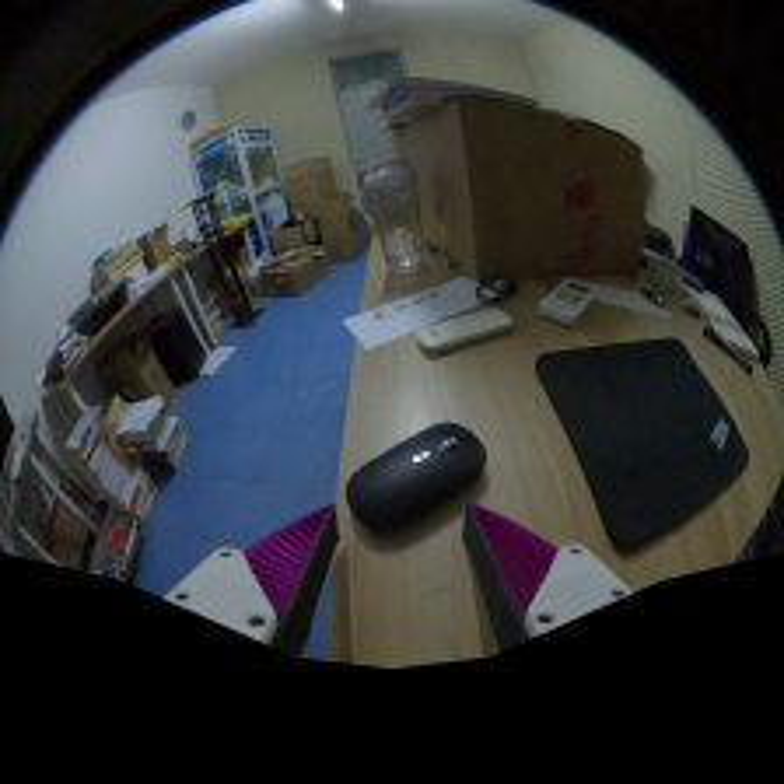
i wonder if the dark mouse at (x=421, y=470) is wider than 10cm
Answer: No.
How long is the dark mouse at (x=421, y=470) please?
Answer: I'd guess 9.7cm.
